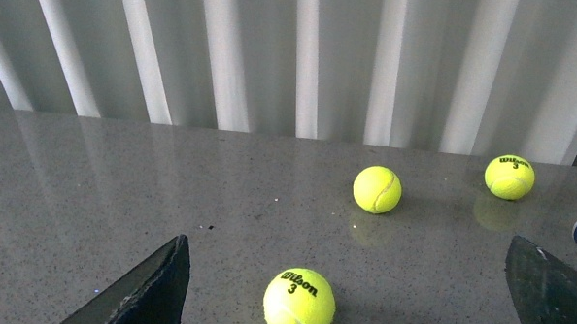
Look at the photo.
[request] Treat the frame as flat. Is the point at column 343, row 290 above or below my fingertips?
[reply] Below.
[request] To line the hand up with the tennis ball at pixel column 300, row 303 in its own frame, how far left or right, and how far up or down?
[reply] 0.016 m left, 0.204 m down.
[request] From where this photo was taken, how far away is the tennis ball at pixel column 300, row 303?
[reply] 0.343 m.
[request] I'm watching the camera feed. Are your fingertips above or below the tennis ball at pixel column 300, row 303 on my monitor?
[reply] Above.
